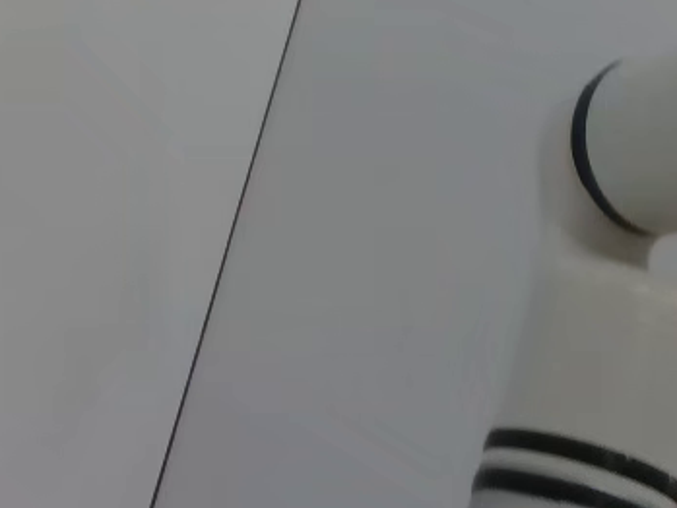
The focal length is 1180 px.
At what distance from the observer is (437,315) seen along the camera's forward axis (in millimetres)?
905

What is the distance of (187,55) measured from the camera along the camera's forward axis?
0.814m

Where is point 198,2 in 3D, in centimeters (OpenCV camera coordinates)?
(-9.7, -17.4, 81.7)

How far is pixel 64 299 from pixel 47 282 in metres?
0.026

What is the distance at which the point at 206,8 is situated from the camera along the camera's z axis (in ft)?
2.715

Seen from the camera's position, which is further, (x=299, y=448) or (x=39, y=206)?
(x=299, y=448)

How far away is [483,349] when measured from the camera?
895 mm

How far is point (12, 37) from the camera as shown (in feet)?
2.078

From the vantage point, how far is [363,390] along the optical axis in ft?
2.961

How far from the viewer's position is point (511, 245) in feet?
2.975

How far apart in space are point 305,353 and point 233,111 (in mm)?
195

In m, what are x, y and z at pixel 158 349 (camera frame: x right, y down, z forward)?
(-0.133, 0.071, 0.866)

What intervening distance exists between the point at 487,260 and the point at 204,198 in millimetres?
221

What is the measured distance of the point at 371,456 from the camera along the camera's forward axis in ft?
2.928

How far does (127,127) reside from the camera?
2.505 ft

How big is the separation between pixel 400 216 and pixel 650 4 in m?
0.251

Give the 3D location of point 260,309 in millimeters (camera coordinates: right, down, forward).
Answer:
(-61, 44, 926)

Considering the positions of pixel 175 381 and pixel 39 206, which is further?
pixel 175 381

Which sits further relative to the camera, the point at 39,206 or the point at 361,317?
the point at 361,317

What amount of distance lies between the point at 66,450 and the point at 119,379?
0.221 ft

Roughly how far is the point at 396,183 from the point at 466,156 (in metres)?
0.058
